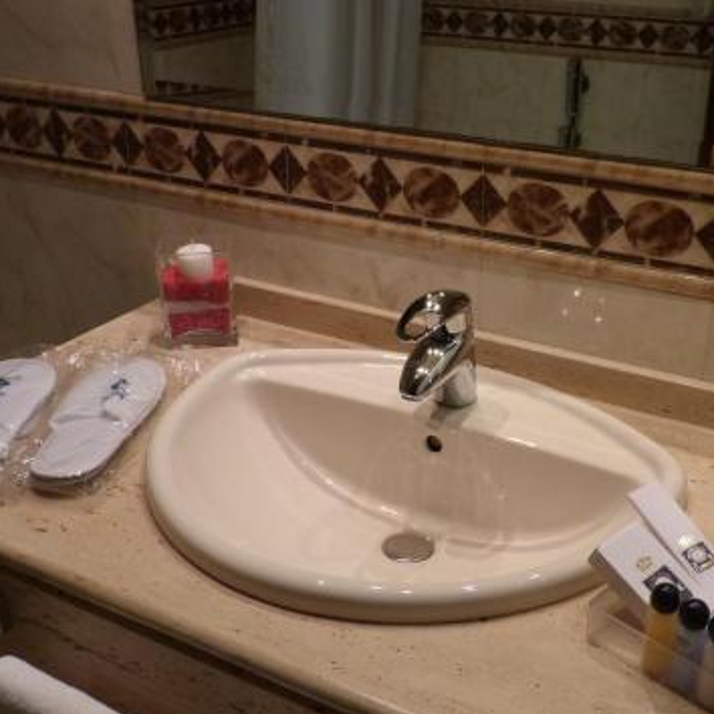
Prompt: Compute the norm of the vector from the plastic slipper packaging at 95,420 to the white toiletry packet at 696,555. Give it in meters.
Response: approx 0.587 m

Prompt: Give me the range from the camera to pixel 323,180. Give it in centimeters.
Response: Roughly 159.4 cm.

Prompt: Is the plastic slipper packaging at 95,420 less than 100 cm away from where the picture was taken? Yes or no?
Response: no

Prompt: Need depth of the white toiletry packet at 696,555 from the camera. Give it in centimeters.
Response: Roughly 121.1 cm.

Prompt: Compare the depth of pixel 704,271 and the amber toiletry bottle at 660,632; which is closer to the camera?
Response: The amber toiletry bottle at 660,632 is in front.

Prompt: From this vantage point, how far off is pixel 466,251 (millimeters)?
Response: Pixel 466,251 sits about 1541 mm away.

